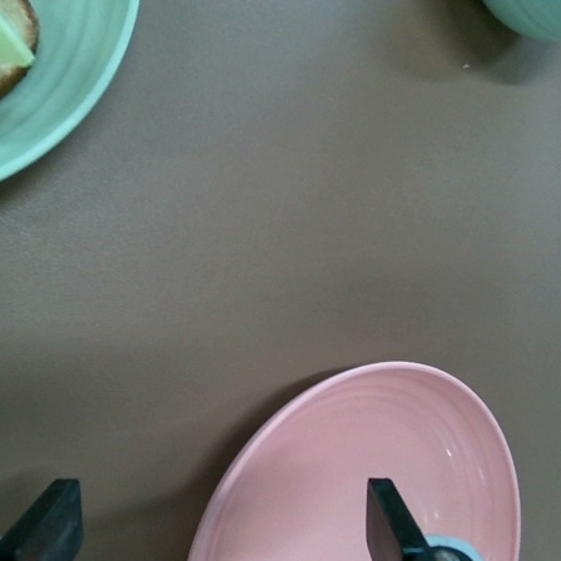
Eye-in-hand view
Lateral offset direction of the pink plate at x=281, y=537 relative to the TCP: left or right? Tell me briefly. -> Going by the photo, right.
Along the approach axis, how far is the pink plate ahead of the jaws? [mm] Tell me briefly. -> 54mm forward.
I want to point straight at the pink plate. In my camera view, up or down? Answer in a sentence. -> Camera frame says down.
